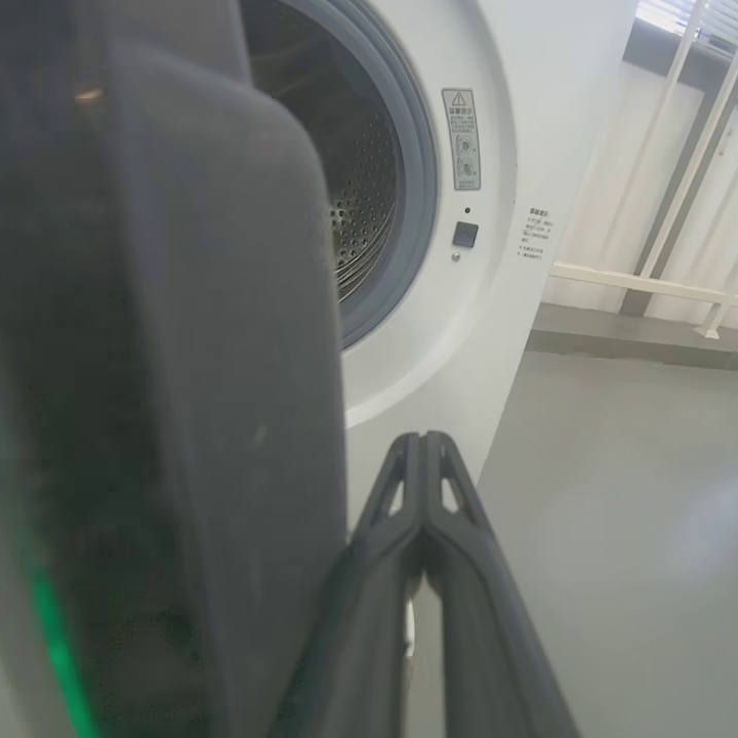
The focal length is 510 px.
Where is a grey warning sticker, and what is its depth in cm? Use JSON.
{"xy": [461, 138], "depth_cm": 42.9}
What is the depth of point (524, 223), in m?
0.469
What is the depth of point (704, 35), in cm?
120.8
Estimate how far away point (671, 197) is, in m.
1.457
